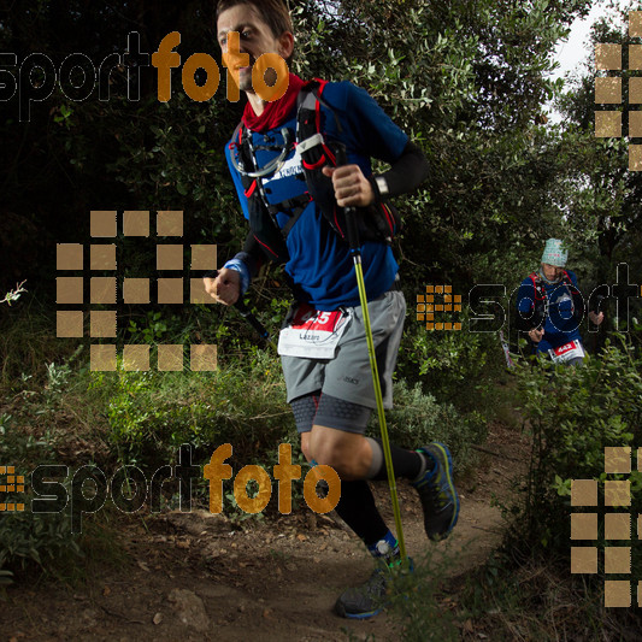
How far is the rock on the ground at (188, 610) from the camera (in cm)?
342.2
